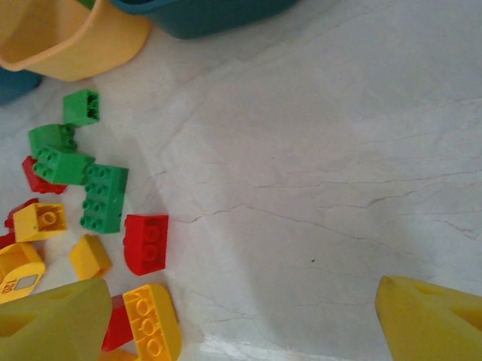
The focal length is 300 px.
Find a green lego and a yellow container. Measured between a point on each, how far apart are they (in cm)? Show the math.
Green lego: at (102, 204), depth ≈ 26.9 cm
Yellow container: at (71, 52), depth ≈ 24.8 cm
Gap across the image ≈ 13.2 cm
Depth gap = 26.9 - 24.8 = 2.1 cm
Straight-line distance = √(gap across the image² + depth gap²) = √(13.2² + 2.1²) = 13.4 cm
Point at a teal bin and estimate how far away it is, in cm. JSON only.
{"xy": [188, 19], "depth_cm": 21.5}
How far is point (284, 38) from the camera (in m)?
0.23
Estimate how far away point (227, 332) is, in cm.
22.8
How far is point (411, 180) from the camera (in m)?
0.18
